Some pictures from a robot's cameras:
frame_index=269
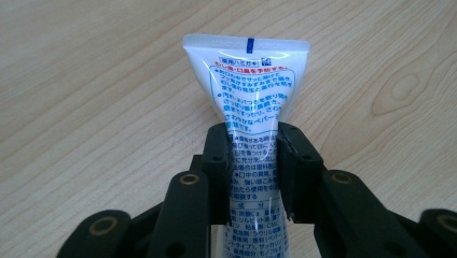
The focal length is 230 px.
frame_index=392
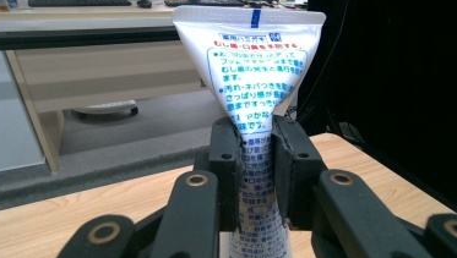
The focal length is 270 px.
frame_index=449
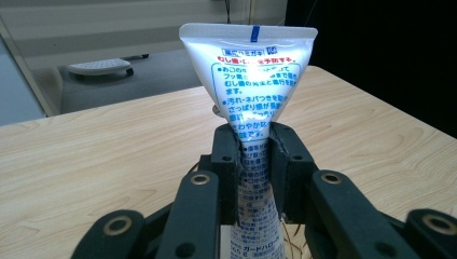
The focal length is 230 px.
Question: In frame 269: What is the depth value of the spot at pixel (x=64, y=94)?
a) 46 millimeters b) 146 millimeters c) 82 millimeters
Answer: b

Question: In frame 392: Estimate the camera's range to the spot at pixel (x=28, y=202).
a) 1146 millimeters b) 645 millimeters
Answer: a

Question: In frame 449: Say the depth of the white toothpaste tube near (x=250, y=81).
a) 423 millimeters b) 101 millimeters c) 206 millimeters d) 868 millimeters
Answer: b

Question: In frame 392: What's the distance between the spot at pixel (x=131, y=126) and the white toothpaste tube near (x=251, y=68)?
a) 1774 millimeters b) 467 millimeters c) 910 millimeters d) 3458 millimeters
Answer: a

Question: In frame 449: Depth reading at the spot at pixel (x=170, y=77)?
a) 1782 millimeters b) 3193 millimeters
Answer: a

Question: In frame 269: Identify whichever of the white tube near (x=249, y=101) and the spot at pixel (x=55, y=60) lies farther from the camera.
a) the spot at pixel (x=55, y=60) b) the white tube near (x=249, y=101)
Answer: a

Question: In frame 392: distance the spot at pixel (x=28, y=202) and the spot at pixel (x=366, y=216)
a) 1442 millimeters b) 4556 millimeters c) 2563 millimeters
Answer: a

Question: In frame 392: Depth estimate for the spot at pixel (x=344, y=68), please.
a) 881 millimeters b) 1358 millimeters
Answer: b

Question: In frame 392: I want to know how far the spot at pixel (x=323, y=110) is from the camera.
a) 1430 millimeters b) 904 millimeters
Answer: a

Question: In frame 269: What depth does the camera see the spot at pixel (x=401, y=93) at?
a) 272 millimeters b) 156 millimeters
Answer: b

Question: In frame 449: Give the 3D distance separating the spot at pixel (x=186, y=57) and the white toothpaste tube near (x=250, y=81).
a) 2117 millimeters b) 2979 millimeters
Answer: a

